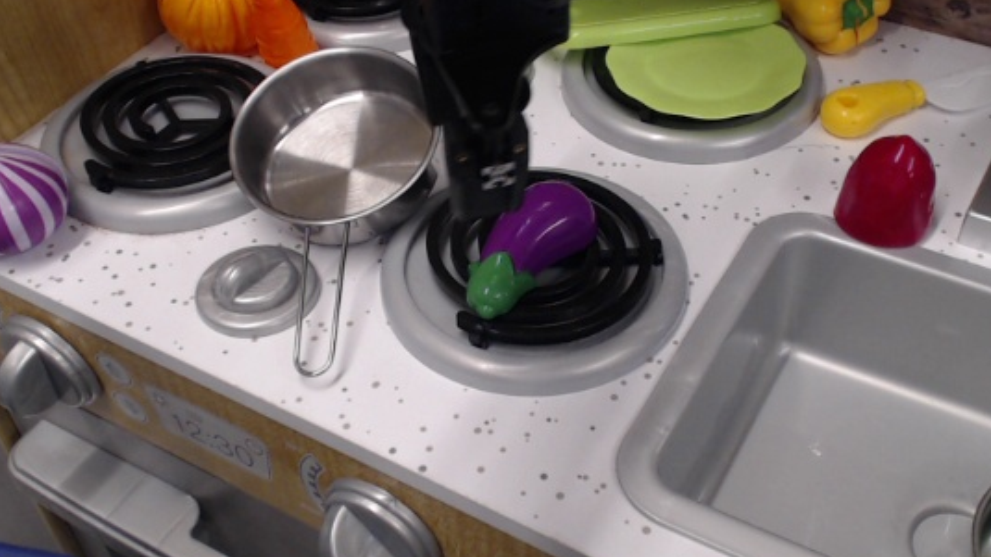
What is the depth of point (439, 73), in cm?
43.0
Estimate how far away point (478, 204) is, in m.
0.408
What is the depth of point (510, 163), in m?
0.369
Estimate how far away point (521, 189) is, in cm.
40.1
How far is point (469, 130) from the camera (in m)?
0.372
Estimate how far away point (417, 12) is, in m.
0.413
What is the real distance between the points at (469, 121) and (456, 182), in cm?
2.3
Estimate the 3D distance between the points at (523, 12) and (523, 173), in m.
0.055
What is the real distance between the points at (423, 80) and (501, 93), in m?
0.078
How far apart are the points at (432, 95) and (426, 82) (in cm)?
0.7
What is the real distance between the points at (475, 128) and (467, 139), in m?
0.004
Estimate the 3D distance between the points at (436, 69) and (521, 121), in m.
0.069
